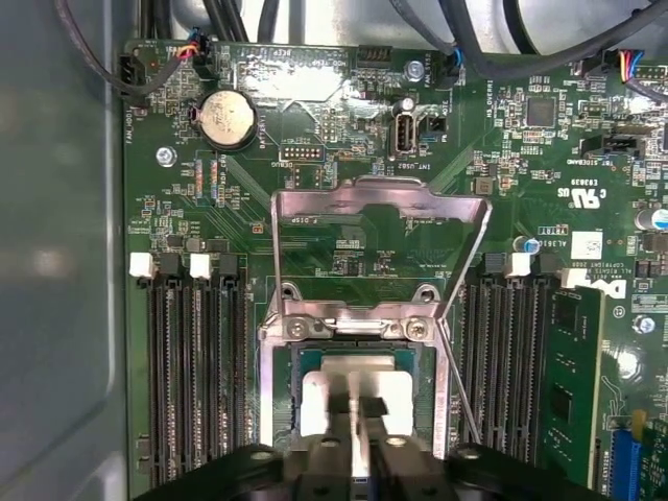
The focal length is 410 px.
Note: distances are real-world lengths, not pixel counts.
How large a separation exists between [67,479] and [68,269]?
0.07 meters

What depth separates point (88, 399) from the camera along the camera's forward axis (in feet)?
0.46

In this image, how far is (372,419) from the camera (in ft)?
0.45

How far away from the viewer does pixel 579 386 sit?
14.6 centimetres

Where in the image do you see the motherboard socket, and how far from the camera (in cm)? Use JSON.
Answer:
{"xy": [280, 360], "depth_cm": 16.5}

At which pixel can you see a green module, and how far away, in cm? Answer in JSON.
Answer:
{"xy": [574, 386], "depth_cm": 14.9}

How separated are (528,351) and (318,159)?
0.12 meters

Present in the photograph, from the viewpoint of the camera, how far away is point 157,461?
16.5 cm

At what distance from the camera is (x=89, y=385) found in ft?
0.46

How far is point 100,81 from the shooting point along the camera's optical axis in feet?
0.47

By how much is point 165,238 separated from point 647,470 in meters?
0.21

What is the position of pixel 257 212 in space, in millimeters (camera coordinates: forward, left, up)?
(162, 30, 17)

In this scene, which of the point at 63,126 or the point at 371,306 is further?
the point at 371,306

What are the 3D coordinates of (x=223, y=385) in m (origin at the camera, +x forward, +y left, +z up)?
(0.164, 0.044, -0.052)

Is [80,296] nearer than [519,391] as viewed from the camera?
Yes

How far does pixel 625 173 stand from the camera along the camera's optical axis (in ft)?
0.55

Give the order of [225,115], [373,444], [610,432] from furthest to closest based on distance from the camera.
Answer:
[610,432]
[225,115]
[373,444]

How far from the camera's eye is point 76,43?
0.12 metres

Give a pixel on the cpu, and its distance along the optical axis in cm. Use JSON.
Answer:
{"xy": [360, 364], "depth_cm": 16.0}

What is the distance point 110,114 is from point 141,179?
25 mm
